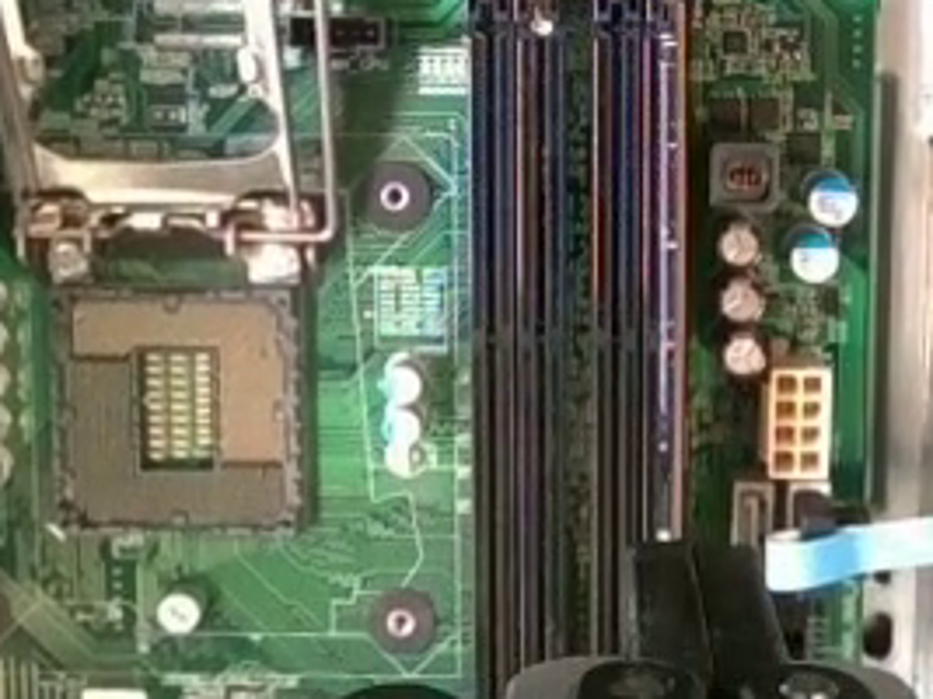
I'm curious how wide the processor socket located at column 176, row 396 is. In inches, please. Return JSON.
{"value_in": 1.6}
